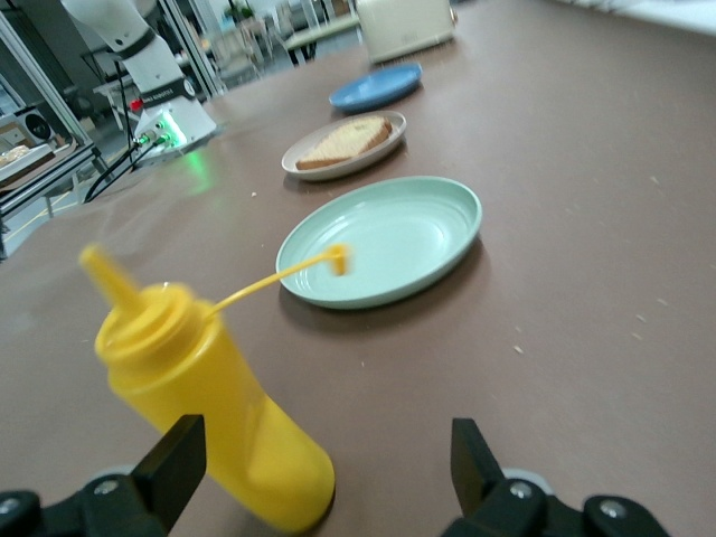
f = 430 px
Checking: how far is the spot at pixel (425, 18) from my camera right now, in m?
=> 1.089 m.
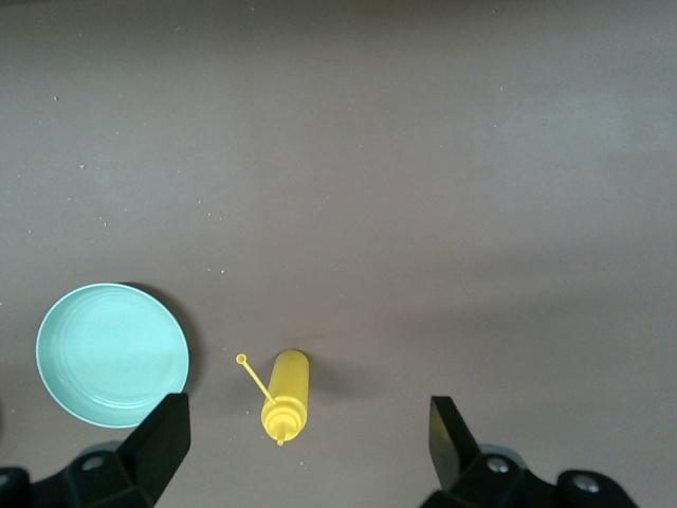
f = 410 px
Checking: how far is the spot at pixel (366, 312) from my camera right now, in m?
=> 0.551 m.
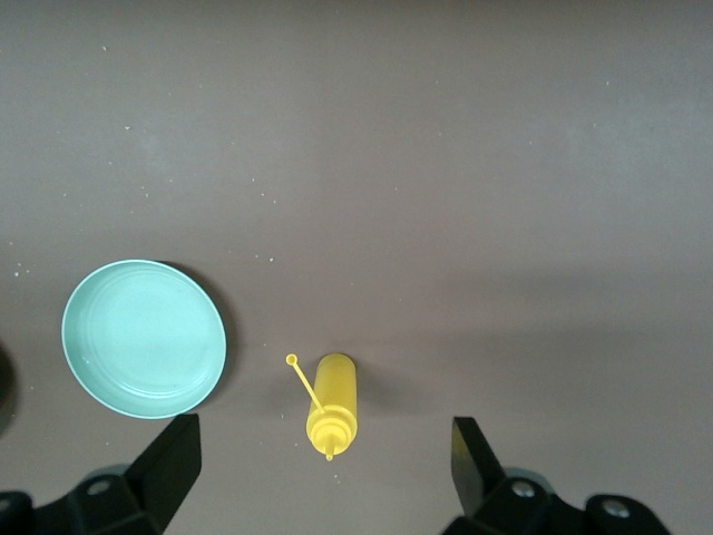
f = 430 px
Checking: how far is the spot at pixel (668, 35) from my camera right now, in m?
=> 0.465 m.
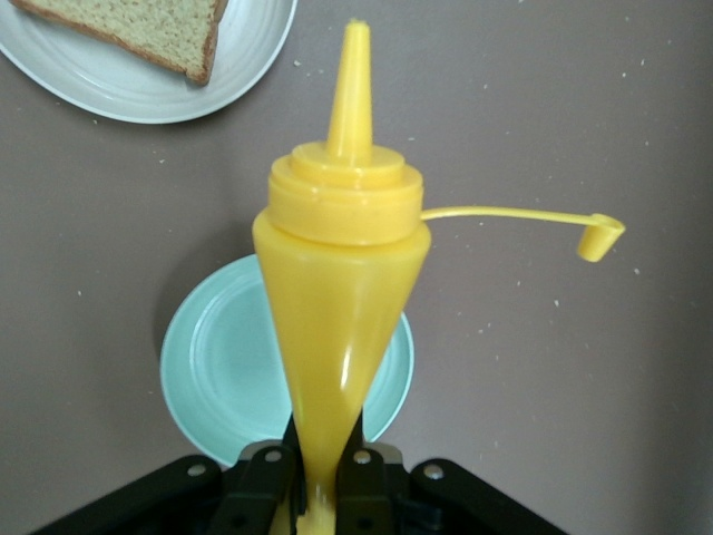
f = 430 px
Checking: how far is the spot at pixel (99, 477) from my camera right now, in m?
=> 0.362 m.
